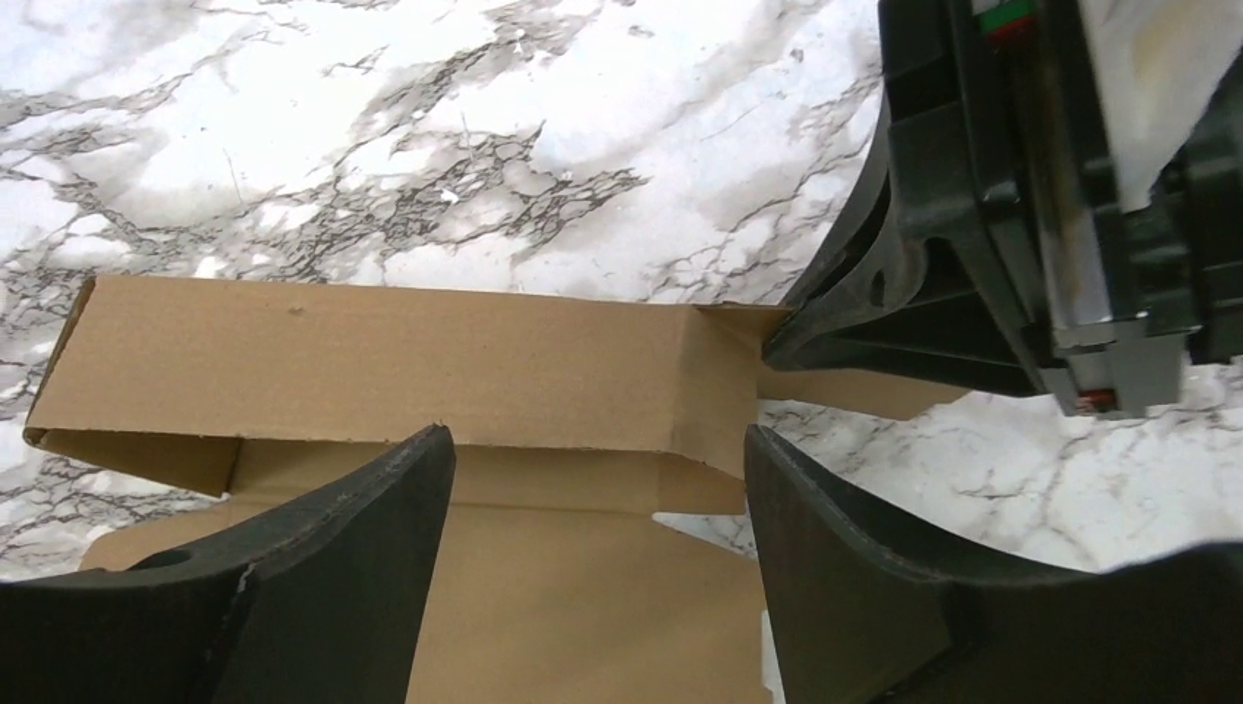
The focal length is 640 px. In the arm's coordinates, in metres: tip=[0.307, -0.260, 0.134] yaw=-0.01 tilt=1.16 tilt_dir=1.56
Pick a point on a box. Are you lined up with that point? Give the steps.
Box: at (235, 387)
Going straight down, the gripper lands at: (598, 449)
Offset right in the image ≈ -0.098 m
Offset up in the image ≈ 0.017 m
Image right, in the arm's axes = (cos(yaw), sin(yaw)) = (cos(-0.01), sin(-0.01)) = (1.000, -0.010)
Image up, in the arm's axes = (-sin(yaw), cos(yaw)) = (0.010, 1.000)
Move = offset right · image right + offset up · image up = -0.098 · (1.000, -0.010) + 0.017 · (0.010, 1.000) = (-0.098, 0.018) m
Target = tip + move = (0.307, -0.260) + (-0.098, 0.018) = (0.209, -0.242) m
Distance to move = √((-0.098)² + 0.018²) = 0.100 m
Lined up (within 0.02 m)? 0.100 ≥ 0.02, so no
